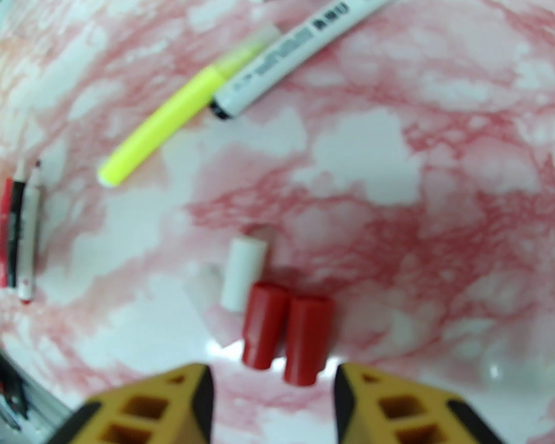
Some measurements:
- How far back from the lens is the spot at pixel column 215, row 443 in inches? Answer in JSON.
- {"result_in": 6.3}
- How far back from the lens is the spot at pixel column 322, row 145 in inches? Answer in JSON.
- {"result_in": 5.6}
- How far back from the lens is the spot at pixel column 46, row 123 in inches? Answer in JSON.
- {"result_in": 9.5}
